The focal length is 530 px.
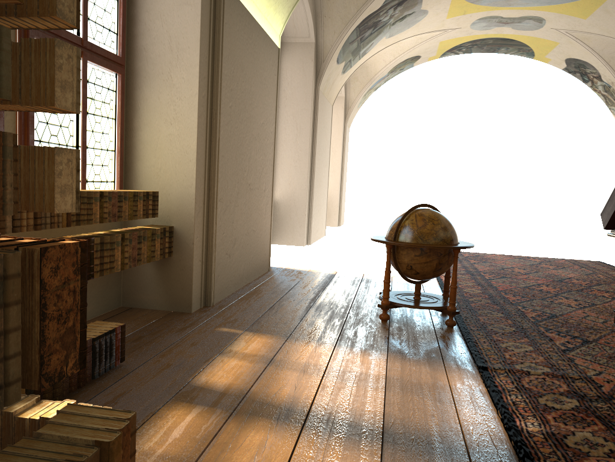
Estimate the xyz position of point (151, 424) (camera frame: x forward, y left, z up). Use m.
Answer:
(3.43, 1.01, -1.18)

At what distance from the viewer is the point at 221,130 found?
673cm

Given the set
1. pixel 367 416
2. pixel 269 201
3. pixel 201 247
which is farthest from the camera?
pixel 269 201

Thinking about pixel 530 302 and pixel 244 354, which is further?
pixel 530 302

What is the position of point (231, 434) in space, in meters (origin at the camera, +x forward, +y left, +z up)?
(3.36, 0.48, -1.21)

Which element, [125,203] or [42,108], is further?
[125,203]

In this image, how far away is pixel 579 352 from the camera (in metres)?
5.49

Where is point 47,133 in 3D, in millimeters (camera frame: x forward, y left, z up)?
(4909, 2400, 998)

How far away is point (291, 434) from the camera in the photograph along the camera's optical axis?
3.40 metres

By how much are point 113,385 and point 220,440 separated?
1213 mm

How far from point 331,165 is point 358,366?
17375 mm

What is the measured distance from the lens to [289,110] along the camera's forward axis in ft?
45.4

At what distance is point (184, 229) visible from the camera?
6298 millimetres

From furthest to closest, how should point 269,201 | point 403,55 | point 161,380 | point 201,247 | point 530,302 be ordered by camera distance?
point 403,55 → point 269,201 → point 530,302 → point 201,247 → point 161,380

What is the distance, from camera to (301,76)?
45.0 feet

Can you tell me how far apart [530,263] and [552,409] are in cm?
952

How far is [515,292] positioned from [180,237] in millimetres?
5582

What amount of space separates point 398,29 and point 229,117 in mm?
11287

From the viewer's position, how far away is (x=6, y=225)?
3.58 m

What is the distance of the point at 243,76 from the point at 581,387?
18.5ft

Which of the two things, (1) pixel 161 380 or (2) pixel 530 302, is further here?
(2) pixel 530 302

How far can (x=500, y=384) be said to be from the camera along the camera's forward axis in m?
4.43

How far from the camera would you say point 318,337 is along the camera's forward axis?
5.62 metres
